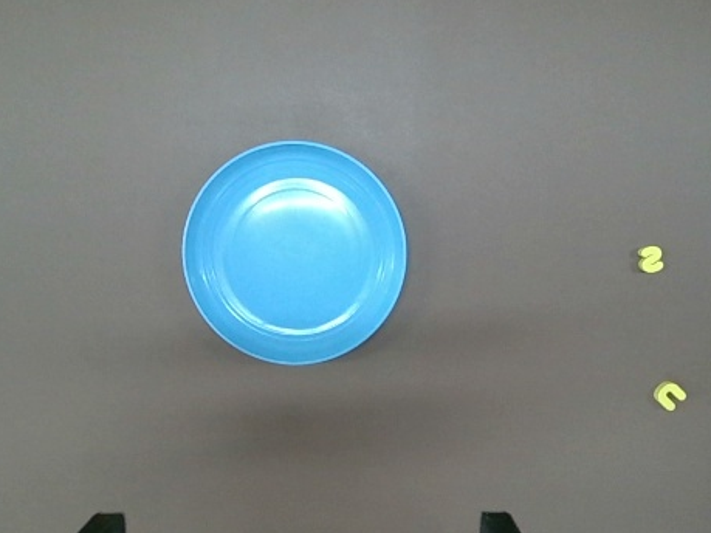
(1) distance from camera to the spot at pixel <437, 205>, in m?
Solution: Roughly 0.553 m from the viewpoint.
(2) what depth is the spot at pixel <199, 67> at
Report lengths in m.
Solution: Roughly 0.534 m from the viewpoint.
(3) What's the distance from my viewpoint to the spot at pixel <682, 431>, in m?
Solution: Maybe 0.582 m.
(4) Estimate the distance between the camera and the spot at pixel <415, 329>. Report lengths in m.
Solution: About 0.563 m from the camera.
